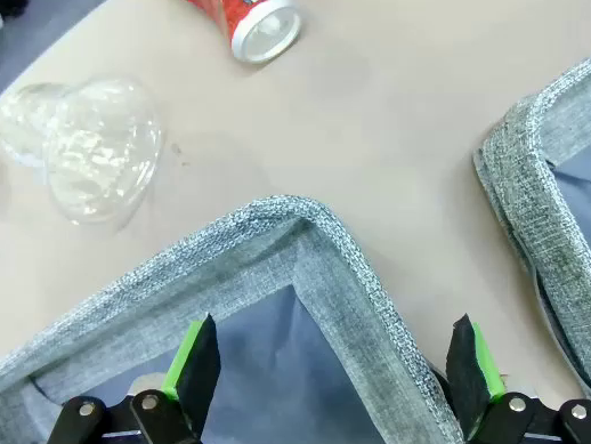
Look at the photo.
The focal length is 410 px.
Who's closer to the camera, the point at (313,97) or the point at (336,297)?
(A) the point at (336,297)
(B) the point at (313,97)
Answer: (A) the point at (336,297)
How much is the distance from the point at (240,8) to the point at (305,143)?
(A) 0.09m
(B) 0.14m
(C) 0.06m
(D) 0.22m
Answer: (A) 0.09m
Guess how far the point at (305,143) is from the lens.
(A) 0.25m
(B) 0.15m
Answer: (A) 0.25m
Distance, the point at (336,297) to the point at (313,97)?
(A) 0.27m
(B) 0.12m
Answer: (B) 0.12m
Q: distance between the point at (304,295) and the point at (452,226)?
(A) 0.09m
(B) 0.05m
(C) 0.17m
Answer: (A) 0.09m
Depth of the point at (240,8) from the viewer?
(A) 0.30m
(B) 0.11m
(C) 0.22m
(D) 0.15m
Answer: (C) 0.22m
